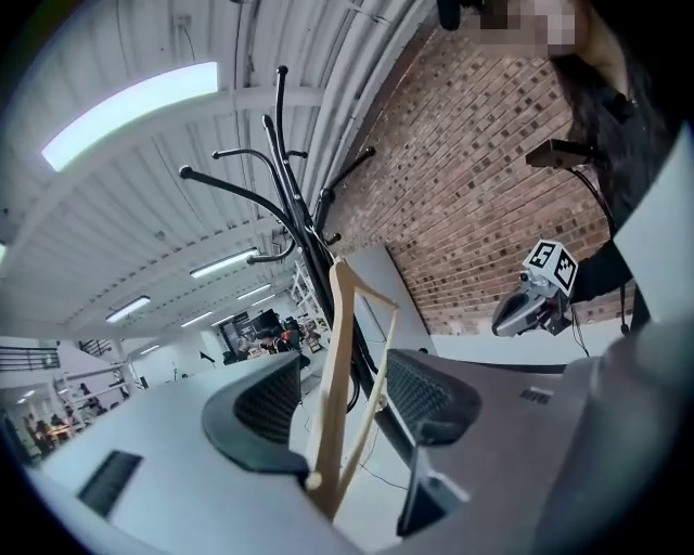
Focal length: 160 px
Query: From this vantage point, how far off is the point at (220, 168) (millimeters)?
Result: That's 1267 millimeters.
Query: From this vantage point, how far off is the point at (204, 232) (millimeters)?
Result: That's 1958 millimeters.
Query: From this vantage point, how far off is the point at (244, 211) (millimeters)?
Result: That's 2141 millimeters.
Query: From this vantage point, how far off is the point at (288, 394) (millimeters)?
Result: That's 91 millimeters.
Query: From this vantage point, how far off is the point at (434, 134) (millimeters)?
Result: That's 830 millimeters.
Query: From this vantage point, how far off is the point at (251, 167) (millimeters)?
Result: That's 1503 millimeters.
